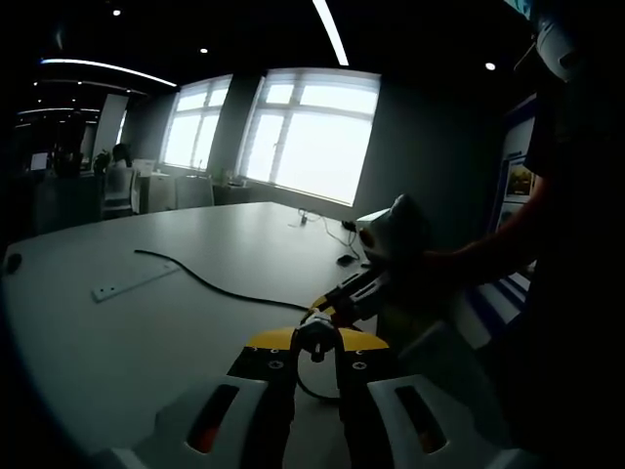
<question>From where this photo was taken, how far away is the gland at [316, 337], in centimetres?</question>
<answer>10.3 centimetres</answer>
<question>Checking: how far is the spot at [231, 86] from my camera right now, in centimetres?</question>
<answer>275.4 centimetres</answer>
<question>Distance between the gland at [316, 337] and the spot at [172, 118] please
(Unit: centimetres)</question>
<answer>564.8 centimetres</answer>
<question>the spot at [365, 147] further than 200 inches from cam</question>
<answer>no</answer>
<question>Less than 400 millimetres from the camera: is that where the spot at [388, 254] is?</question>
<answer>yes</answer>
